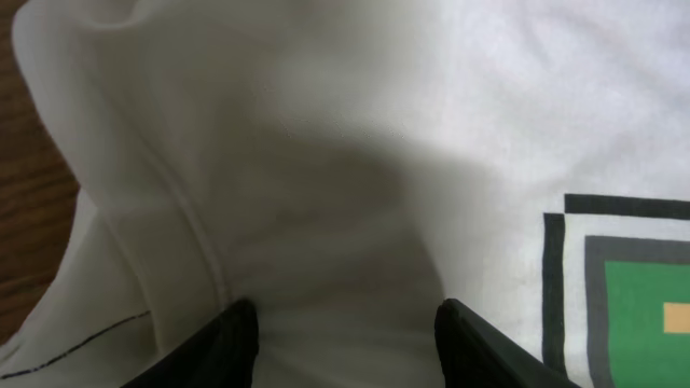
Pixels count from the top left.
[request] Distance of point (644, 84) relative to point (427, 64)? (in inches) Leave out the unit.
[reply] 3
[request] Tell me how far into the scene point (111, 342) sits, measured from the camera. (in inches) Leave out the unit.
[reply] 4
[request] How far apart, point to point, are point (620, 368) and point (129, 209)? (in inches) Leave out the unit.
[reply] 6
